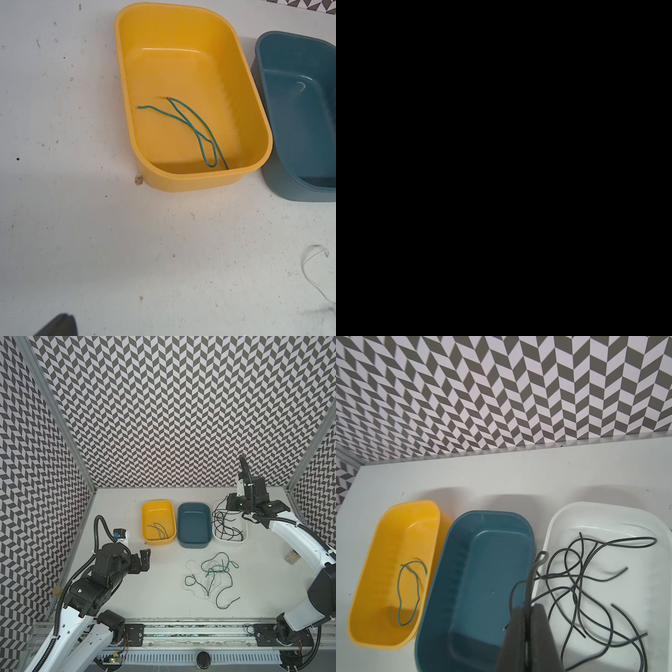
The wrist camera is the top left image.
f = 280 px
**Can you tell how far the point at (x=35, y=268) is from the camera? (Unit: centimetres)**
From the viewpoint of this photo, the point at (x=35, y=268) is 28.1 cm away.

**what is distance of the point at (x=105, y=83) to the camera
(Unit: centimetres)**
Looking through the camera, the point at (x=105, y=83) is about 40.1 cm away.

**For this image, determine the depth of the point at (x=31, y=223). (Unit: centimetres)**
The depth of the point at (x=31, y=223) is 30.0 cm.

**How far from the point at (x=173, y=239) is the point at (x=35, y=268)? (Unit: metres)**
The estimated distance from the point at (x=173, y=239) to the point at (x=35, y=268) is 0.138 m.

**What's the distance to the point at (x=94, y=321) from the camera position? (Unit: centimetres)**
The z-distance from the camera to the point at (x=94, y=321) is 26.7 cm.

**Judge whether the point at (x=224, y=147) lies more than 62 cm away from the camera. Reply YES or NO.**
NO

